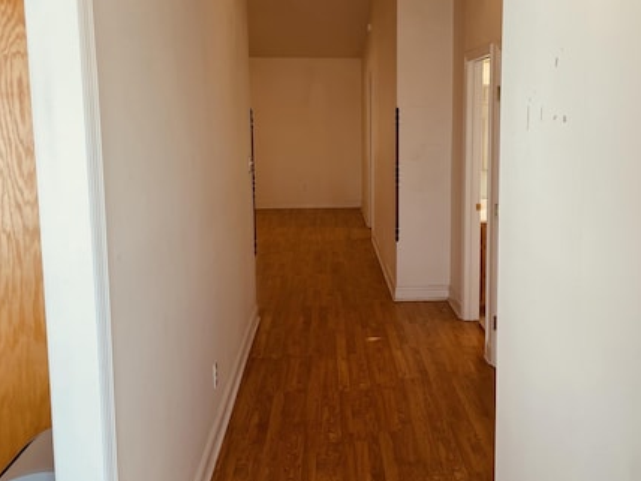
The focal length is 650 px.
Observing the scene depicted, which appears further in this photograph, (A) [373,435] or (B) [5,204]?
(A) [373,435]

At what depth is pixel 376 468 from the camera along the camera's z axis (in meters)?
3.16

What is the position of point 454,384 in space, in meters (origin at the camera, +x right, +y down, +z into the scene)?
(0.85, 0.90, 4.11)

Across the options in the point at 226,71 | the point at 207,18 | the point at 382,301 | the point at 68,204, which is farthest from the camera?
the point at 382,301

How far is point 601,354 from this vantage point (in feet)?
4.46

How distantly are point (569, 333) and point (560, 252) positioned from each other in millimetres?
203

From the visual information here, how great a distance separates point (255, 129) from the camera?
11.3 meters

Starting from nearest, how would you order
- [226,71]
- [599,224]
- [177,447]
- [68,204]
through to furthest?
1. [599,224]
2. [68,204]
3. [177,447]
4. [226,71]

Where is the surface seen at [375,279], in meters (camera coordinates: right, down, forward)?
(0.57, 0.40, 6.74)

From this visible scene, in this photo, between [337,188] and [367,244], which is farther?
[337,188]

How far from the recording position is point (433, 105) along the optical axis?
5.50m

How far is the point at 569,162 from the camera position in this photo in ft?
4.98

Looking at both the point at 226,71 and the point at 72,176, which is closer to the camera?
the point at 72,176

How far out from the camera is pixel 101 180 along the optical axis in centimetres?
167

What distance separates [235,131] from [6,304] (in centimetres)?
228

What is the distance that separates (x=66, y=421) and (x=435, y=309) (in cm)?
425

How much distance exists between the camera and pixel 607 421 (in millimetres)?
1328

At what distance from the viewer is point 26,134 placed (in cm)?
210

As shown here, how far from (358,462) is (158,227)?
163 cm

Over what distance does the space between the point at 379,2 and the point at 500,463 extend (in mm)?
5885

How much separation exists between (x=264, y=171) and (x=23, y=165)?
30.8ft

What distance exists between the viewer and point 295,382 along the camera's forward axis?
4186mm

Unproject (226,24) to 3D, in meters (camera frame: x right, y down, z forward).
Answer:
(-0.55, -1.28, 3.87)
